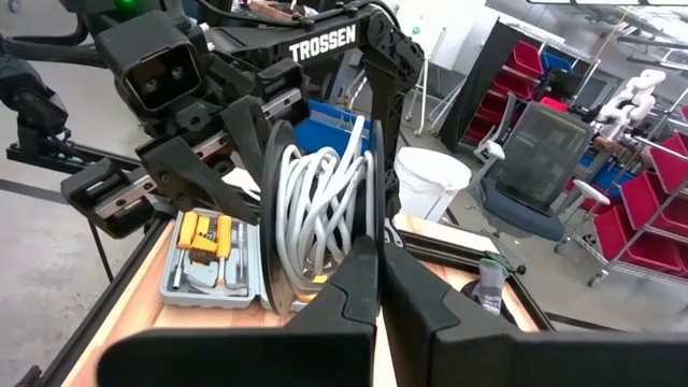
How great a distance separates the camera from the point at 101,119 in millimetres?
2226

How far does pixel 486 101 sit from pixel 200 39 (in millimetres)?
4583

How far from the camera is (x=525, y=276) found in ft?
7.93

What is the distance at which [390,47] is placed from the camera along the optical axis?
0.45m

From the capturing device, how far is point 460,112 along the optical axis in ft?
14.34

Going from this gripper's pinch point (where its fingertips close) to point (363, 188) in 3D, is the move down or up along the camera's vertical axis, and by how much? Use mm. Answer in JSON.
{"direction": "up", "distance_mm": 21}

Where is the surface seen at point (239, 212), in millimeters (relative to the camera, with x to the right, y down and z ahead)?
(-69, 11, 224)

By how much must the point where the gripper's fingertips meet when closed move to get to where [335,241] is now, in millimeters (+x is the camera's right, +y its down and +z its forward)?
(-14, -3, 5)

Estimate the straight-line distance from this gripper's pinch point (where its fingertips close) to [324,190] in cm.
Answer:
2.7

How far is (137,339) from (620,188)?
348.8 centimetres

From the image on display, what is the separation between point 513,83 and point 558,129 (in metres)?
2.32

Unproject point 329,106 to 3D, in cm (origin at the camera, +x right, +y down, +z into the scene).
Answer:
(-10.3, -56.2, 221.4)

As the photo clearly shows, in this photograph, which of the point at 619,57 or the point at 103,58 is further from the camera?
the point at 619,57

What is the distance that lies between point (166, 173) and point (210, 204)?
0.04 metres

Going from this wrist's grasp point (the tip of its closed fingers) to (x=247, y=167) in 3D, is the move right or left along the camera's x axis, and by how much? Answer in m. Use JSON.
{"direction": "left", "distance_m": 0.080}

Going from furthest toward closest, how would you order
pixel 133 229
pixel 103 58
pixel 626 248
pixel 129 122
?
1. pixel 626 248
2. pixel 129 122
3. pixel 133 229
4. pixel 103 58

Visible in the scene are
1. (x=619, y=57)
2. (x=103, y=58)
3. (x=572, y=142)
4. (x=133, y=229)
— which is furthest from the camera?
(x=619, y=57)

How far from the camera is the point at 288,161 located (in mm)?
119

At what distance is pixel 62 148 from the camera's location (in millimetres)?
595

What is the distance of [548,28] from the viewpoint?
4.59 meters

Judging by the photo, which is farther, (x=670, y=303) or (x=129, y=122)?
(x=670, y=303)

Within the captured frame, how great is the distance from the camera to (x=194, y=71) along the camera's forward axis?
0.776 ft

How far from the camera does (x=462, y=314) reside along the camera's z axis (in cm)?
6.3

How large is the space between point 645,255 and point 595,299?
569mm

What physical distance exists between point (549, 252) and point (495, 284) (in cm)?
264.3

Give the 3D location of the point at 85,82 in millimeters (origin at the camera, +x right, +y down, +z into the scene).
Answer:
(-1952, -848, 2581)

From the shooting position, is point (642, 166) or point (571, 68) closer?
point (642, 166)
